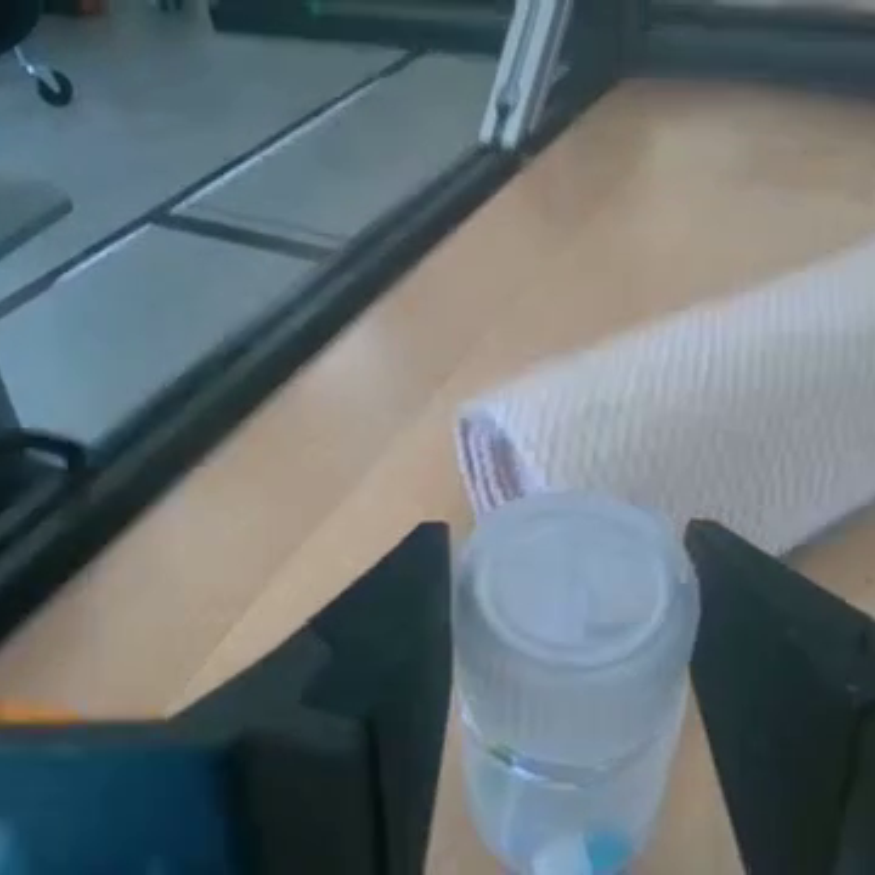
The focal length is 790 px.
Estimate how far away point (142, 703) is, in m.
0.159
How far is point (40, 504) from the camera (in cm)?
19.6
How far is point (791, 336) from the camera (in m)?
0.155
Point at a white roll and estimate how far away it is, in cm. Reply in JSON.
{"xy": [752, 411], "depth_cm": 14.8}
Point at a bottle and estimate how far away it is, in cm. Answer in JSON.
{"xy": [574, 582], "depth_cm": 9.3}
